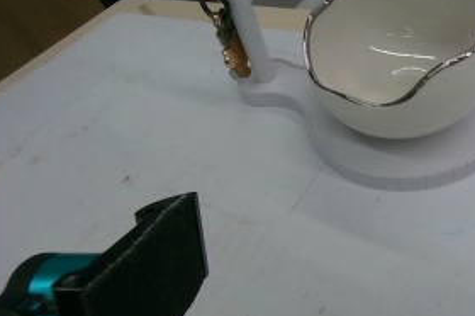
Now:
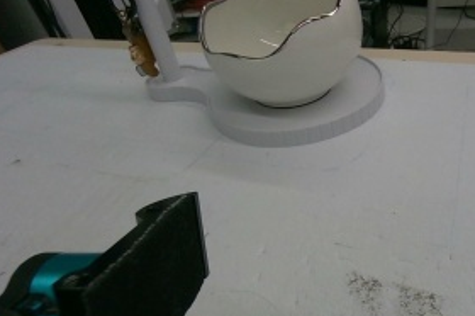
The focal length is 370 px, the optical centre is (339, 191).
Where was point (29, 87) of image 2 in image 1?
[125, 75]
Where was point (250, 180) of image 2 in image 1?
[361, 238]
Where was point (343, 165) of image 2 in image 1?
[467, 228]
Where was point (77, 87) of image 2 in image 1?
[169, 78]
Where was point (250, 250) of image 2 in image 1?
out of view
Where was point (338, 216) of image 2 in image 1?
[464, 306]
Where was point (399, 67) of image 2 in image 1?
out of view
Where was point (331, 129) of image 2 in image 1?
[452, 175]
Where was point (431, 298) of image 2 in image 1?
out of view
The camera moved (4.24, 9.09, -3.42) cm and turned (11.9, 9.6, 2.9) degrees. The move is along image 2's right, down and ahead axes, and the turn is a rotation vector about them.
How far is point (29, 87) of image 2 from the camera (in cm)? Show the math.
Match in image 1: (125, 75)
Lens distortion: small
Corrected for the turn = (125, 75) rotated by (-11.9, -9.6, -2.9) degrees = (40, 160)
Disparity in y = 160 − 87 = 73 px
Pixels from centre = 160 − 191 = -31 px
Depth = (focal length × move down − pixels from centre × move ahead) ÷ disparity = (370 × 9.09 − (-31) × (-3.42)) ÷ 73 = (3363.3 − 106.02) ÷ 73 = 3257.28 ÷ 73 = 44.6 cm
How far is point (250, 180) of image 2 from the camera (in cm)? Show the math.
Match in image 1: (361, 238)
Lens distortion: small
Corrected for the turn = (361, 238) rotated by (-11.9, -9.6, -2.9) degrees = (303, 320)
Disparity in y = 320 − 180 = 140 px
Pixels from centre = 320 − 191 = 129 px
Depth = (focal length × move down − pixels from centre × move ahead) ÷ disparity = (370 × 9.09 − 129 × (-3.42)) ÷ 140 = (3363.3 − (-441.18)) ÷ 140 = 3804.48 ÷ 140 = 27.2 cm
